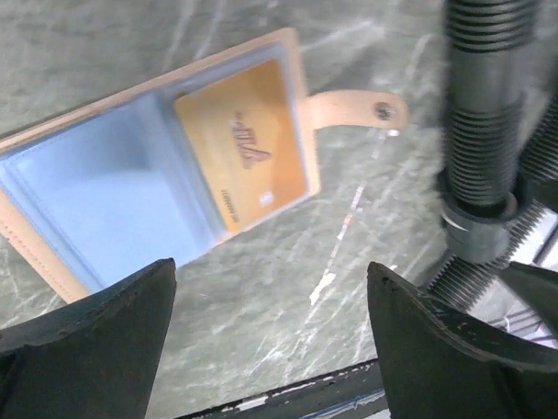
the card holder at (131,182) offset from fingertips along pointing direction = 2.0 inches
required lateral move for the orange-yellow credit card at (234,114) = Left
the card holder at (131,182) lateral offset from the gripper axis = Left 2.6 inches
